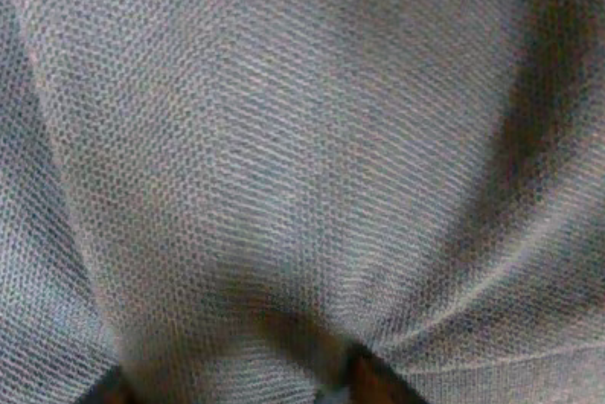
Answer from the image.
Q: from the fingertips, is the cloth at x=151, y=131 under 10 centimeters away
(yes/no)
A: yes
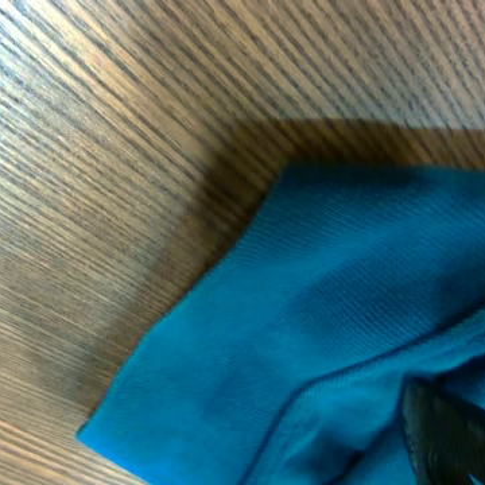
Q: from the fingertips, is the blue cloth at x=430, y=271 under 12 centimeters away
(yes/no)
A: yes
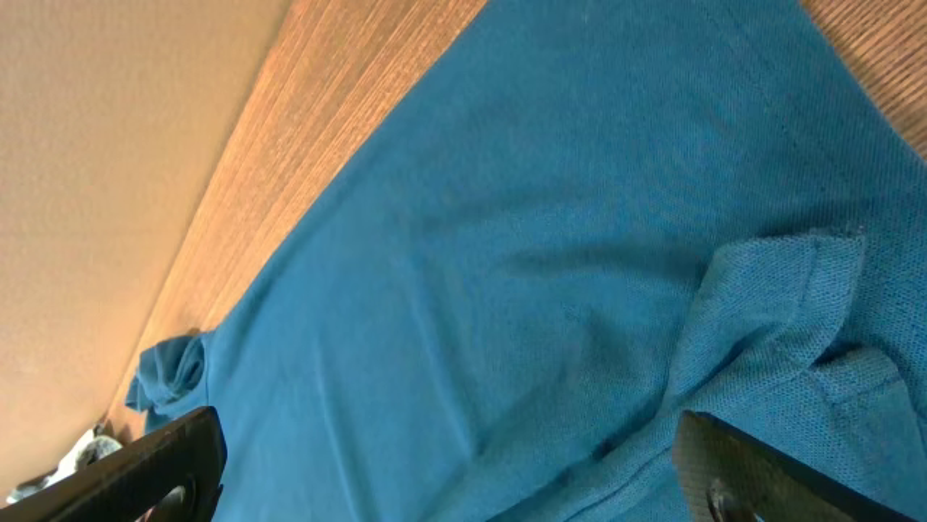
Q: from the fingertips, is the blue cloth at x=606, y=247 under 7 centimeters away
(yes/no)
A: no
